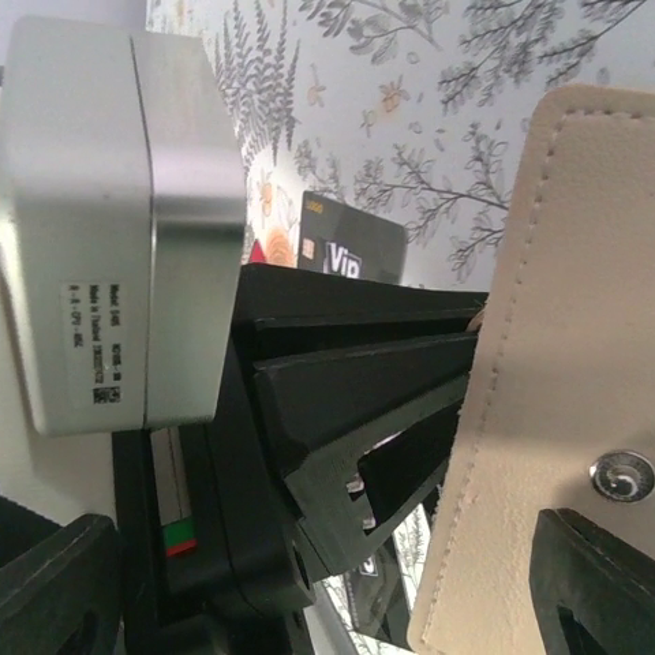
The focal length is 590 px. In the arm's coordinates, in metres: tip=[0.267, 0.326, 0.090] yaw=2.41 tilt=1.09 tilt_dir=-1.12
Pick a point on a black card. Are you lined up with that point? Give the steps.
Black card: pixel (351, 242)
Going straight down, the gripper lands at: (335, 540)
Gap right in the picture ~ -0.133 m (measured parallel to the ground, though from here the point appears right of the landing spot)
Gap up in the picture ~ 0.055 m
Picture right, in the arm's axes = (cos(yaw), sin(yaw)) = (cos(2.41), sin(2.41)) = (-0.744, 0.668)
Picture up, in the arm's axes = (-sin(yaw), cos(yaw)) = (-0.668, -0.744)
Move = gap right * picture right + gap up * picture up = -0.133 * (-0.744, 0.668) + 0.055 * (-0.668, -0.744) = (0.062, -0.130) m
Target = tip + move = (0.267, 0.326) + (0.062, -0.130) = (0.329, 0.196) m
Length of the move = sqrt(0.062**2 + (-0.130)**2) = 0.144 m
Lined up (within 0.02 m)? 0.144 >= 0.02, so no
